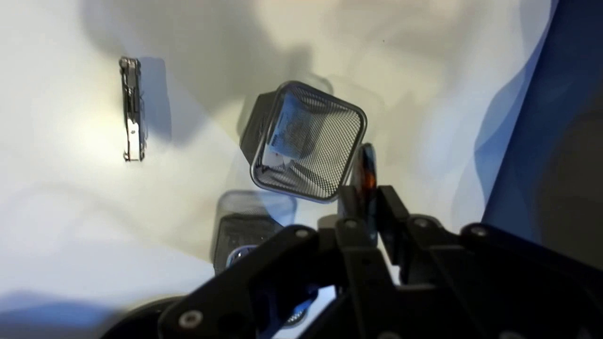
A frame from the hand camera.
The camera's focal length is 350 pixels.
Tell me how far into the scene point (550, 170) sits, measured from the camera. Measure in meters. The depth is 0.490m.
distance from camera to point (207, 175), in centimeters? Roughly 39.5cm from the viewpoint.
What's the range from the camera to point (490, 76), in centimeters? I'd estimate 52.6cm.
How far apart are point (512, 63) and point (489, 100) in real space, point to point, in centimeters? About 6.6cm, straight-line.
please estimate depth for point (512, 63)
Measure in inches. It's 21.1in away.
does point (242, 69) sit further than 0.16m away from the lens Yes.
